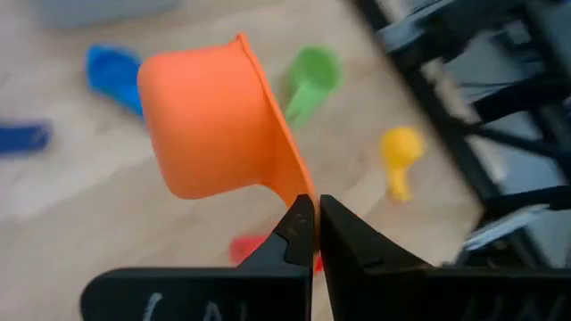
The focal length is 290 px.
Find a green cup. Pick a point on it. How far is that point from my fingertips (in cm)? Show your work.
Where the fingertips would meet: pixel (314, 213), depth ≈ 11.0 cm
Green cup: pixel (316, 75), depth ≈ 44.5 cm
Forward = object depth - fingertip depth = 44.5 - 11.0 = 33.5 cm
Right of the fingertips ≈ 3.4 cm
Down from the fingertips ≈ -15.5 cm
Distance = √(forward² + right² + down²) = √(33.5² + 3.4² + (-15.5)²) = 37.1 cm
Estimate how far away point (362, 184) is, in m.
0.473
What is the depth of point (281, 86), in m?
0.450
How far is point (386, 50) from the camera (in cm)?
60.1
